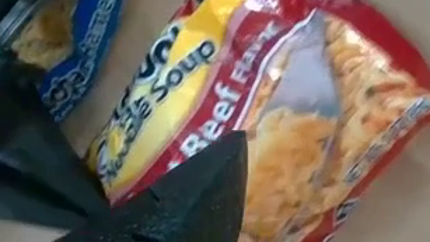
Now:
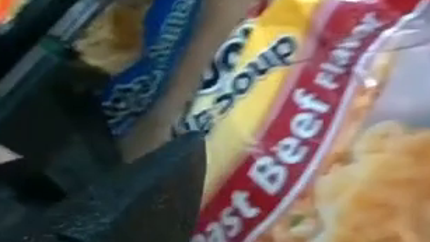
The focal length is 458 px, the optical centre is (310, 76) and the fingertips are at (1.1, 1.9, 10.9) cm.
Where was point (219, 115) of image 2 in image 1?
[156, 102]
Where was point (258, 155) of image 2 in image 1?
[187, 134]
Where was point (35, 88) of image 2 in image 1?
out of view
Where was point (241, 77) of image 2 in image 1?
[174, 73]
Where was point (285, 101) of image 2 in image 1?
[208, 92]
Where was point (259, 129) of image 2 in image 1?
[189, 114]
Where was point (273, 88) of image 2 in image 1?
[199, 82]
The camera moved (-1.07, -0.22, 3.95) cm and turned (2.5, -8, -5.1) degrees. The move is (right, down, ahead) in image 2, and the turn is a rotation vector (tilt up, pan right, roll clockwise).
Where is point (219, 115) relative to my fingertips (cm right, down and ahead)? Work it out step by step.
Same point in image 1: (156, 102)
Lens distortion: too large to triangulate
Estimated depth ~ 11.9 cm
Right of the camera = (x - centre x) * depth / focal length = (219 - 310) * 11.9 / 458 = -2.4 cm
Down from the camera = (y - centre y) * depth / focal length = (115 - 76) * 11.9 / 458 = 1.0 cm
Offset = (right, down, depth) - fingertips = (-2.4, 1.0, 11.9) - (1.1, 1.9, 10.9) = (-3.5, -0.9, 1.0) cm
If I closed now, would that point be between the fingertips? maybe
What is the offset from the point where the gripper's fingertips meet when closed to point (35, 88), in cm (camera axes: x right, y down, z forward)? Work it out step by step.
Same point in image 1: out of view, so can't triangulate
Estimated depth ~ 12.8 cm
Right of the camera = (x - centre x) * depth / focal length = (35 - 310) * 12.8 / 458 = -7.7 cm
Down from the camera = (y - centre y) * depth / focal length = (88 - 76) * 12.8 / 458 = 0.3 cm
Offset = (right, down, depth) - fingertips = (-7.7, 0.3, 12.8) - (1.1, 1.9, 10.9) = (-8.8, -1.6, 1.9) cm
If I closed now, would that point be between the fingertips? no
